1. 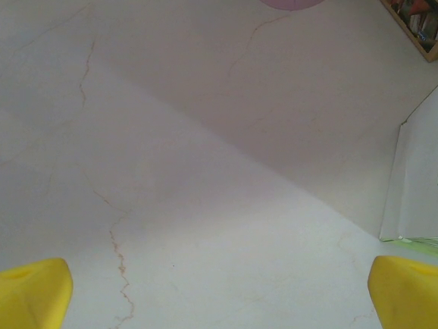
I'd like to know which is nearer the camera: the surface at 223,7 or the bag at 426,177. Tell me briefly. That would be the bag at 426,177.
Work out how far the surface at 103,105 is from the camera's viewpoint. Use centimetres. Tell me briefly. It's about 34.9 cm away.
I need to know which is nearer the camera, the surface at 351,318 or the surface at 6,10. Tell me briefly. That's the surface at 351,318.
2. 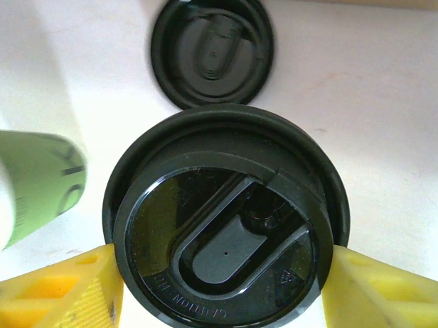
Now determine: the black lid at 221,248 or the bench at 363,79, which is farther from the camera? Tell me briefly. Looks like the bench.
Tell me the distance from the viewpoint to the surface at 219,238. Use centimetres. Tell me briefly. Its depth is about 9.1 cm.
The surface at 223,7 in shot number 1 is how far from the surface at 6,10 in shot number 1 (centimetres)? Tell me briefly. Straight line: 33.4 cm.
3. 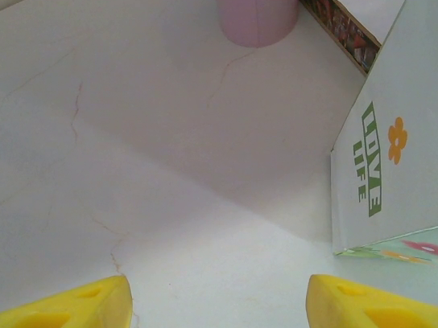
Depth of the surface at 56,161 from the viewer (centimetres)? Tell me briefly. I'd say 40.5 cm.
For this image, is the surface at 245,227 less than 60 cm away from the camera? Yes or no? yes
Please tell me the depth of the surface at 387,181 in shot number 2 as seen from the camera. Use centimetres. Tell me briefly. Roughly 20.6 cm.
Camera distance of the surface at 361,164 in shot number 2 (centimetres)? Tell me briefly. Looks like 20.7 cm.
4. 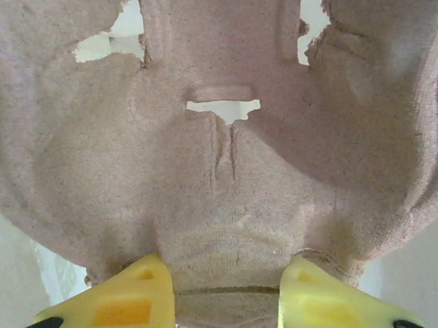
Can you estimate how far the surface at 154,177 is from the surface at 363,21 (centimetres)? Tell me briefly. Estimated: 6.1 cm.
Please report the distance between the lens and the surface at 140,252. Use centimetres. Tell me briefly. 9.1 cm or so.
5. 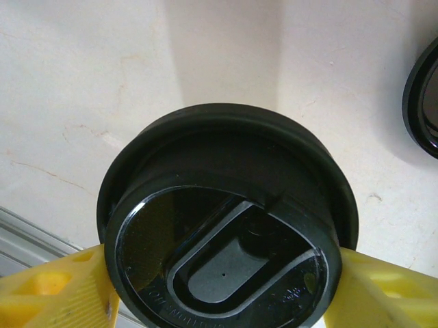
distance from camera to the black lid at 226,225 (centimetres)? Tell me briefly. Close to 8.1 cm.
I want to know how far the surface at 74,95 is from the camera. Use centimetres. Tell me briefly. It's roughly 18.6 cm from the lens.
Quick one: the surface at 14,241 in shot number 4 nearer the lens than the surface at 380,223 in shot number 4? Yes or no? no
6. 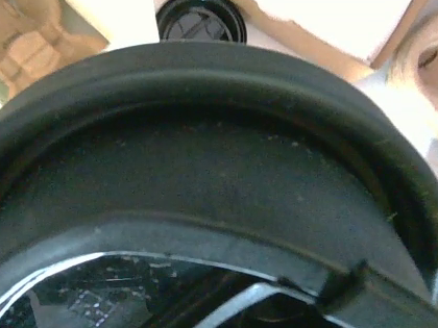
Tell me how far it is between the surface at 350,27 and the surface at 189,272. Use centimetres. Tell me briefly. Best guess: 37.5 cm.
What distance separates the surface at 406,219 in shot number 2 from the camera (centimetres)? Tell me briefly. Around 20.7 cm.
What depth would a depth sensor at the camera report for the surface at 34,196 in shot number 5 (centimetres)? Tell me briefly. Depth: 21.8 cm.
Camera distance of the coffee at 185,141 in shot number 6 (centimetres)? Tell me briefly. The depth is 5.9 cm.
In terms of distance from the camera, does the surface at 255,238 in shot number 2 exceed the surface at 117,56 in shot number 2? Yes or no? no
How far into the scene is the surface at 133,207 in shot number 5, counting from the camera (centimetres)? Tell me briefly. Roughly 7.6 cm.
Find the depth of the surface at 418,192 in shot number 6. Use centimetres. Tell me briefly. Roughly 7.2 cm.
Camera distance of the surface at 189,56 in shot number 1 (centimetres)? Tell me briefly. Roughly 34.4 cm.
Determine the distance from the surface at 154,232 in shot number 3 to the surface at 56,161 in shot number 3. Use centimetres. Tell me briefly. 16.9 cm
